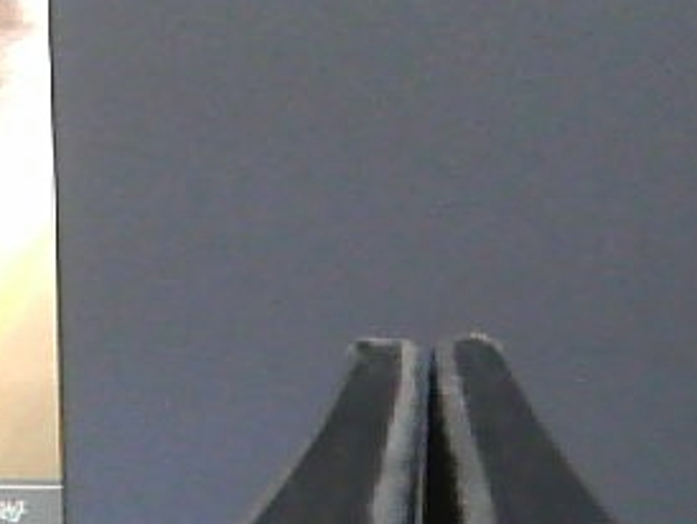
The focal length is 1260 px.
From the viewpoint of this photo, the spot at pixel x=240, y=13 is 48.5 centimetres away.
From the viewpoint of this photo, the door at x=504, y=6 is 48.3 centimetres away.
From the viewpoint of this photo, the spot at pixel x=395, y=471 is 9.3 centimetres away.
